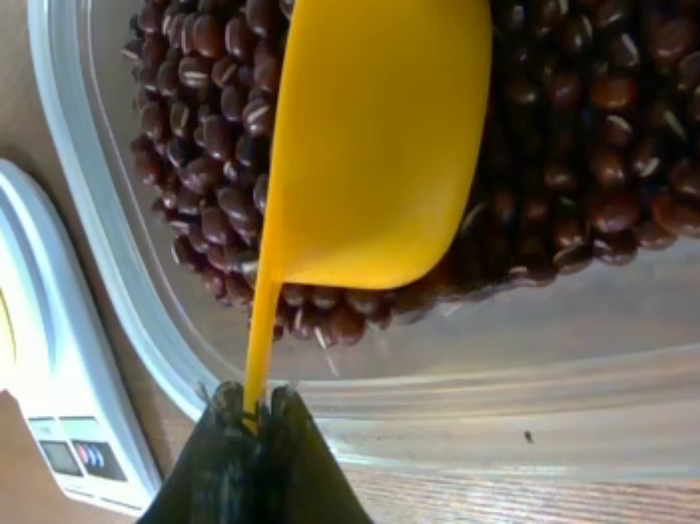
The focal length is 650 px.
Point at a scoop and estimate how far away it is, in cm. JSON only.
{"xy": [387, 54], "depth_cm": 9.6}
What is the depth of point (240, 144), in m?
0.12
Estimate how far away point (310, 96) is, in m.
0.09
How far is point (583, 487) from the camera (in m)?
0.15
